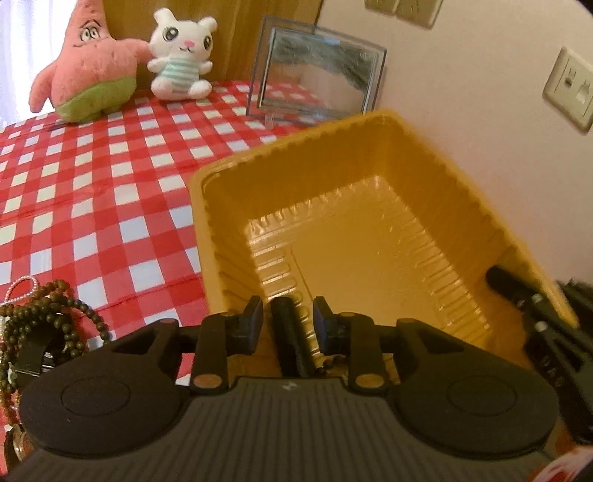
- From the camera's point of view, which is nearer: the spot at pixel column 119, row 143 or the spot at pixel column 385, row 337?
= spot at pixel column 385, row 337
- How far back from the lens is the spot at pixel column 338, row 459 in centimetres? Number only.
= 3.7
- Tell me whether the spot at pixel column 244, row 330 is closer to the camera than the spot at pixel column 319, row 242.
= Yes.
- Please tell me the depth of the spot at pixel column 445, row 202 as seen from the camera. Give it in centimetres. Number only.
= 20.5
